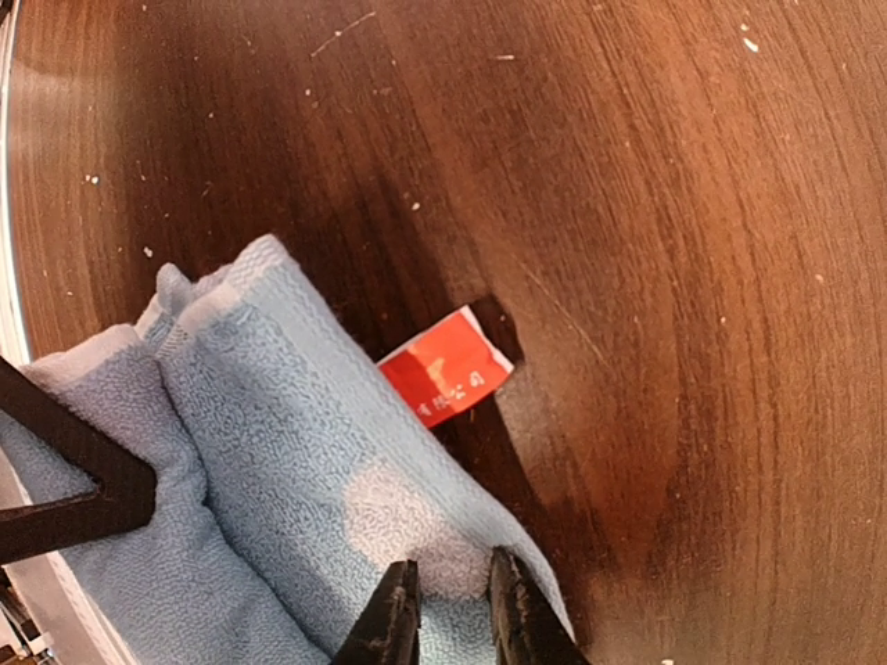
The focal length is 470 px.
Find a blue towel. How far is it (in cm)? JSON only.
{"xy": [325, 484], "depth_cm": 9.3}
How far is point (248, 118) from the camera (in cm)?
10.1
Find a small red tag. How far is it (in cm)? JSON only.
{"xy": [448, 367], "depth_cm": 8.5}
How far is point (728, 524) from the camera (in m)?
0.075
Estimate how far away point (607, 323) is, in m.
0.079
